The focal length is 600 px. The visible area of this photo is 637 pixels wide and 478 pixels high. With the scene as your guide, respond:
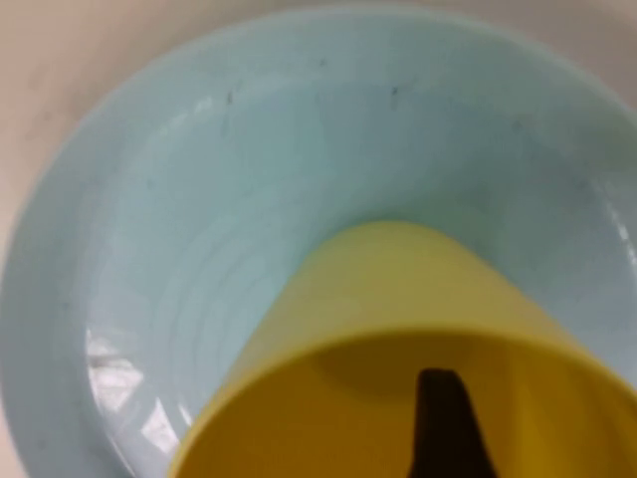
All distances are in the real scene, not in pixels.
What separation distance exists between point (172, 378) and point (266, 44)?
11.6cm

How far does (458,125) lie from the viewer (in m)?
0.178

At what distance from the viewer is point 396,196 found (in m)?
0.186

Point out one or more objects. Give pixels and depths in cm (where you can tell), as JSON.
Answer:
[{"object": "cup", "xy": [399, 288]}, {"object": "plate", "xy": [248, 149], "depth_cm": 18.3}]

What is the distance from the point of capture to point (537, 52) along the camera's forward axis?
0.169 metres

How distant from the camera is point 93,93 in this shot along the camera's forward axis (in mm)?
187

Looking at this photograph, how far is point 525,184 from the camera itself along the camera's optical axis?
0.593ft

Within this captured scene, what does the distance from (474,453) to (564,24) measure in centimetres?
13.5

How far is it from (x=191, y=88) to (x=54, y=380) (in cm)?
11.7

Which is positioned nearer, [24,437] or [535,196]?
[535,196]

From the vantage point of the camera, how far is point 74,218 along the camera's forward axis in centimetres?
18.6

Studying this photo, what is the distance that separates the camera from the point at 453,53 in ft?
0.564

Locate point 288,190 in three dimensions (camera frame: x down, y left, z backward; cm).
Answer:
(-1.7, 0.7, -18.7)

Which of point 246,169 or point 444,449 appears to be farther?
point 246,169

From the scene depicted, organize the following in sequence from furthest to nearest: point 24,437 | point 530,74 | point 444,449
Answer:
point 24,437
point 530,74
point 444,449

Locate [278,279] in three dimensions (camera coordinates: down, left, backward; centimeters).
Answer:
(1.1, 1.1, -19.6)

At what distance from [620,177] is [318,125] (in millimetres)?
87

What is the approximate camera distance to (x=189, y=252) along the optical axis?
195mm
